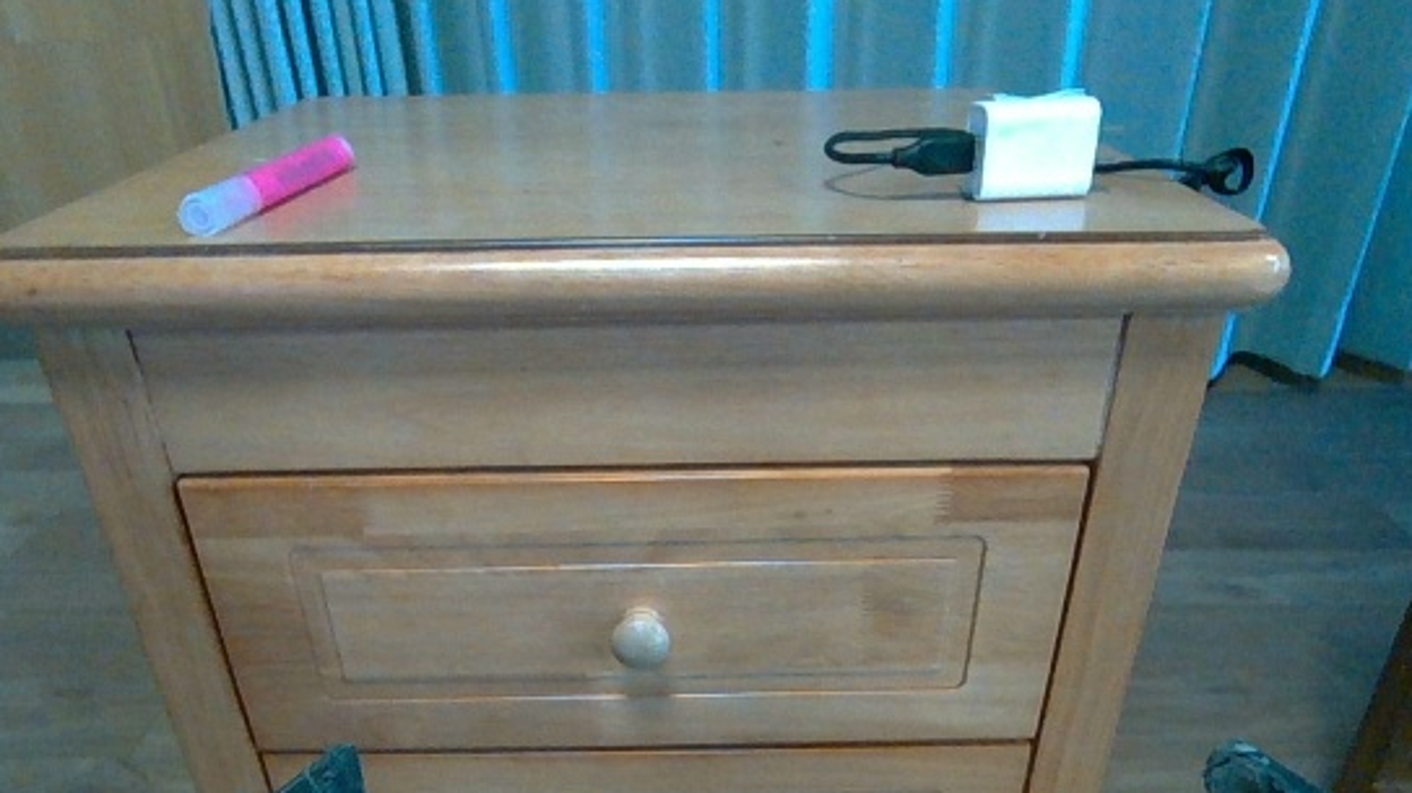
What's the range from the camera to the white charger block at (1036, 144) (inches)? 16.0in from the camera.
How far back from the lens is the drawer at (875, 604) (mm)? Roughly 449mm.
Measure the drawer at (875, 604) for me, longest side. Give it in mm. It's about 368mm long.
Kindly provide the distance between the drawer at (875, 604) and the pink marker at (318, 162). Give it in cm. They're about 31.0cm apart.
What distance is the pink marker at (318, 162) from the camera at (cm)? Roughly 45.0cm from the viewpoint.
